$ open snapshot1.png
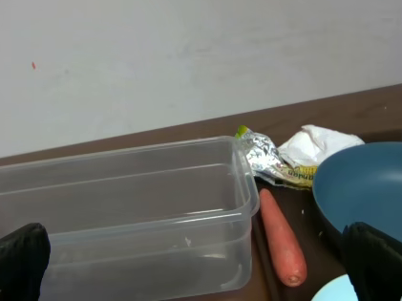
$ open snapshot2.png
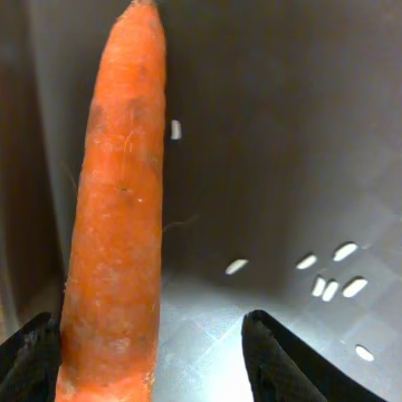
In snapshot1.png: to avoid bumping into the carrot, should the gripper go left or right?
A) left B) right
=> A) left
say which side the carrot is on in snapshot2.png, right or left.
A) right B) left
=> B) left
